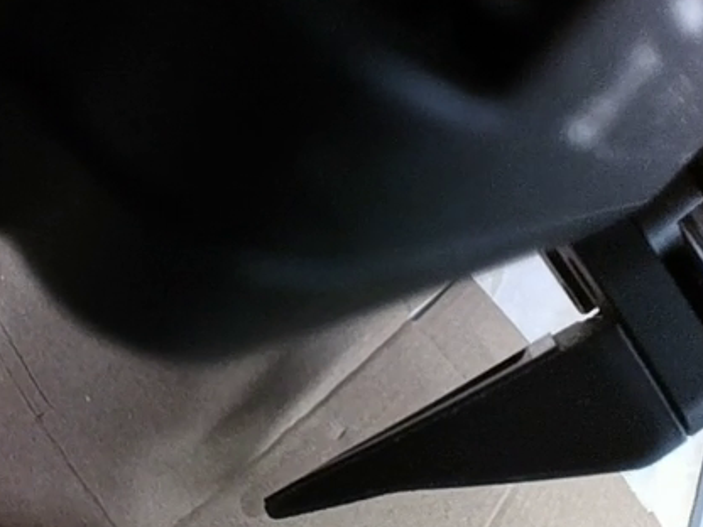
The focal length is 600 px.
(1) How far away does the spot at pixel <34, 487> sit from the point where this was shot?
[A] 3.5 centimetres [B] 6.9 centimetres [C] 4.9 centimetres [D] 9.8 centimetres
Solution: D
(2) Tell me if the spot at pixel <27, 412> is nearer to the camera than 4 centimetres.
[A] No [B] Yes
Solution: A
(3) So which is further, the spot at pixel <690, 377> or the spot at pixel <232, 367>?
[A] the spot at pixel <232, 367> [B] the spot at pixel <690, 377>
Solution: A
(4) Quick sanity check: the spot at pixel <624, 274> more than 3.9 centimetres out from the camera?
[A] No [B] Yes
Solution: B
(5) the depth at the spot at pixel <480, 517>?
[A] 16.0 centimetres [B] 29.5 centimetres
Solution: A
(6) At what distance from the camera does the spot at pixel <338, 494> appear?
[A] 31.4 centimetres [B] 9.5 centimetres [C] 17.3 centimetres [D] 57.1 centimetres
Solution: B
